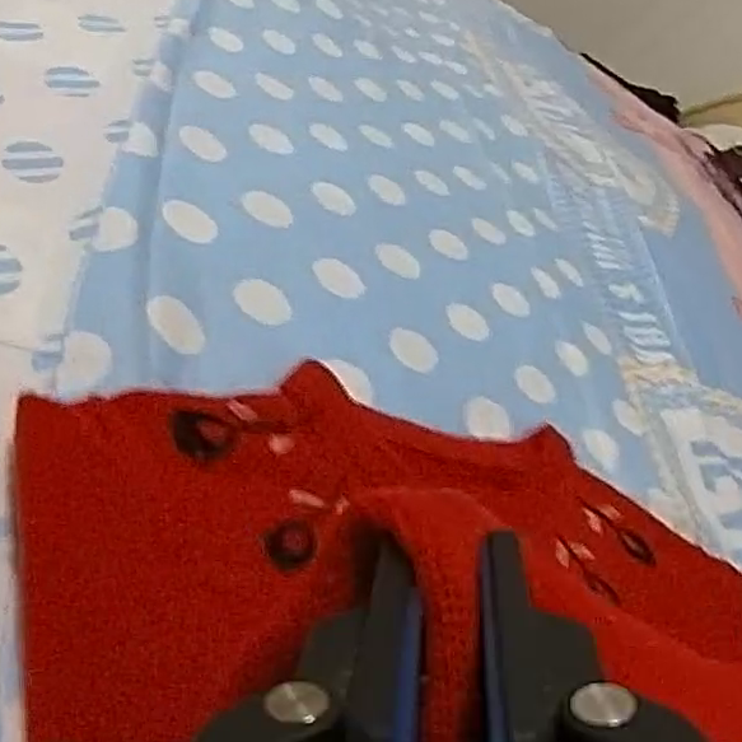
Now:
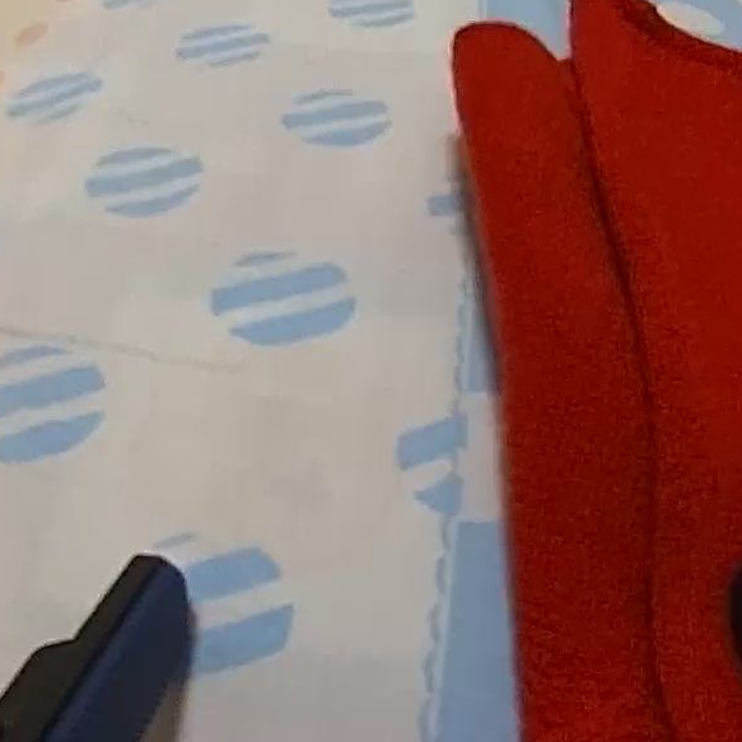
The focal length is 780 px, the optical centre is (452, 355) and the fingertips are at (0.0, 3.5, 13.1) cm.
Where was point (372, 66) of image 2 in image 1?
out of view
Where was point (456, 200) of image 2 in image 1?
[8, 528]
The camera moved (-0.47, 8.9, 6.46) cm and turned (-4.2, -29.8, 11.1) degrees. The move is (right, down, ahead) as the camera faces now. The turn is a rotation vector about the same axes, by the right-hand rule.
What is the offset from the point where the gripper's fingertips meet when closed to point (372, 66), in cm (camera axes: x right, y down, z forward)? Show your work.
In image 1: out of view, so can't triangulate
Depth by eye ≈ 23.3 cm
Right of the camera ≈ -2.5 cm
Down from the camera ≈ -9.1 cm
From the fingertips = (right, down, depth) − fingertips = (-2.5, -9.1, 23.3) − (0.0, 3.5, 13.1) = (-2.5, -12.6, 10.2) cm
Would closing now pinch that exact spot? no
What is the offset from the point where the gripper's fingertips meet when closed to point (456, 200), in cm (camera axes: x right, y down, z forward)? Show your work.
In image 1: (8, 528)
Lens distortion: too large to triangulate
Depth by eye ≈ 19.5 cm
Right of the camera = (x − centre x) × depth ÷ focal length = (456 − 452) × 19.5 ÷ 780 = 0.1 cm
Down from the camera = (y − centre y) × depth ÷ focal length = (200 − 355) × 19.5 ÷ 780 = -3.9 cm
From the fingertips = (right, down, depth) − fingertips = (0.1, -3.9, 19.5) − (0.0, 3.5, 13.1) = (0.1, -7.4, 6.4) cm
Would closing now pinch that exact spot? no
